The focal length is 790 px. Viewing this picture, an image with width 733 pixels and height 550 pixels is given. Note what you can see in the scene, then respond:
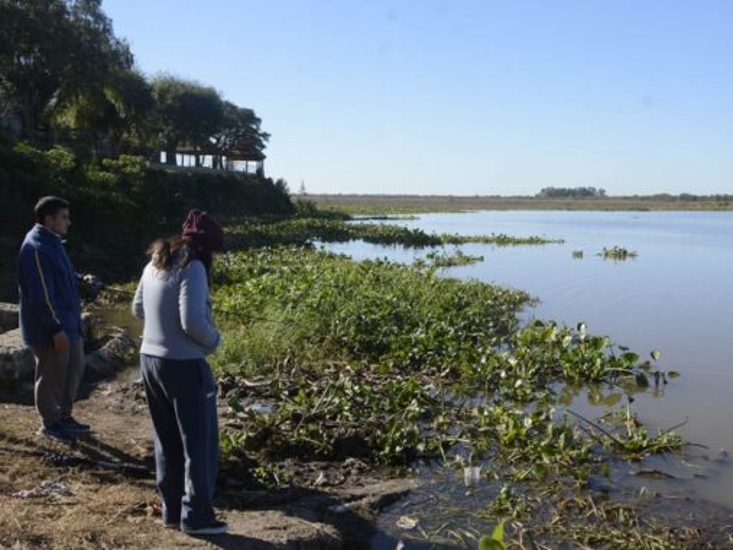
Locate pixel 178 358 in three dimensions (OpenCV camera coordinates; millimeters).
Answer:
(-960, 426, 4106)

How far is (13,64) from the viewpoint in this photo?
3018 cm

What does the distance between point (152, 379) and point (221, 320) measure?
828 centimetres

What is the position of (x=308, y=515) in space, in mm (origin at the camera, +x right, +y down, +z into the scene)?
(-376, 1574, 5206)

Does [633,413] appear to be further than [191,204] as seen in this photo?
No

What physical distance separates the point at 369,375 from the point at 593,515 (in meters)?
4.02

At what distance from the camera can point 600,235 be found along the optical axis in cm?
4571

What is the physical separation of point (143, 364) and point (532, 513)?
307cm

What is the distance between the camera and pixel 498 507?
5697mm

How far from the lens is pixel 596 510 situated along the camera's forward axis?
570 centimetres

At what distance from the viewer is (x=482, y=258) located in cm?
2777

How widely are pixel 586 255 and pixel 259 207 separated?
22662 millimetres

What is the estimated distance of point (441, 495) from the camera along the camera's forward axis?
6.00 meters

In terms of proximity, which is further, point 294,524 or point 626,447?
point 626,447

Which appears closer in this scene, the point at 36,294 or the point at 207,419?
the point at 207,419

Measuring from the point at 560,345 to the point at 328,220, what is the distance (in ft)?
114

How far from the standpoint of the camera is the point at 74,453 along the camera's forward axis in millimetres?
5505

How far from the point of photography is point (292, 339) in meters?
10.1

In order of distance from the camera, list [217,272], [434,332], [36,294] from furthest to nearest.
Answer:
[217,272] → [434,332] → [36,294]

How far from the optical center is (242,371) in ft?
29.1

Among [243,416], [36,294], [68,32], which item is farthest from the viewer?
[68,32]

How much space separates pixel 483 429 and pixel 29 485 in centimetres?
403

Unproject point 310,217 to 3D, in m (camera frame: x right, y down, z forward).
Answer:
(-3.24, -3.30, 45.97)
